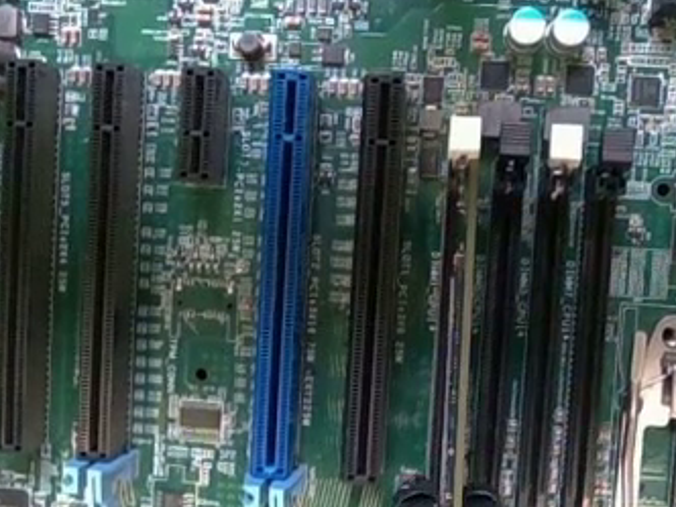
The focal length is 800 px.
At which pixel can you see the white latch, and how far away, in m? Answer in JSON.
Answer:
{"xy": [465, 137], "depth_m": 0.162}

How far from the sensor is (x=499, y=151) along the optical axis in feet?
0.54

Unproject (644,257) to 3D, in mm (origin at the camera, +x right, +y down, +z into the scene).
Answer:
(68, 1, 175)

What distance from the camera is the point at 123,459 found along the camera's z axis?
0.609ft

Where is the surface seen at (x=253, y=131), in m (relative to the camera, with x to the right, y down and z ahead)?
(-0.019, -0.028, 0.187)

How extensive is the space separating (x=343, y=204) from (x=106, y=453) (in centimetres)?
7.8

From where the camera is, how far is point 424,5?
0.595 ft

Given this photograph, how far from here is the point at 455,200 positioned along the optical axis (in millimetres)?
178

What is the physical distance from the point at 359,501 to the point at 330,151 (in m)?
0.08

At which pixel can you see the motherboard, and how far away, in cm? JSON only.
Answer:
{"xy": [200, 341], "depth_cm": 18.9}

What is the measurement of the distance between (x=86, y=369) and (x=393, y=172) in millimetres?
84

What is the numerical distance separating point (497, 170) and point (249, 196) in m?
0.06

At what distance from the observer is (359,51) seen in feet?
0.60

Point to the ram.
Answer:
[461,404]

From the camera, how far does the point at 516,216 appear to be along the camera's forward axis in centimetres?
17.5

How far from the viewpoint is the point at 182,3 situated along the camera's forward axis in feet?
0.62

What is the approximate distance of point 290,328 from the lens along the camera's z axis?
179mm
